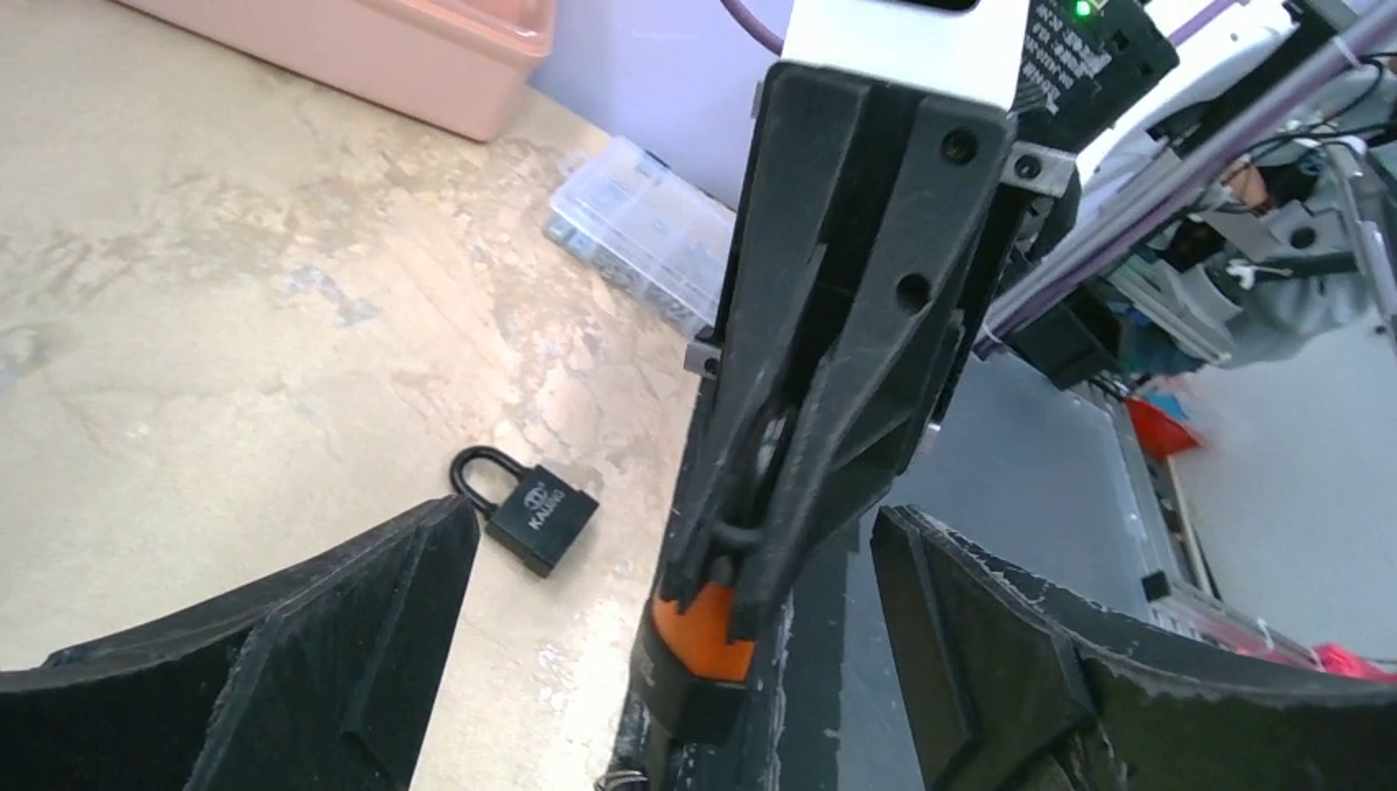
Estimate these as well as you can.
Before the grasp: does the padlock fit within a 0.03 m grip aperture? no
Actual length of the padlock, please. approximately 0.088 m
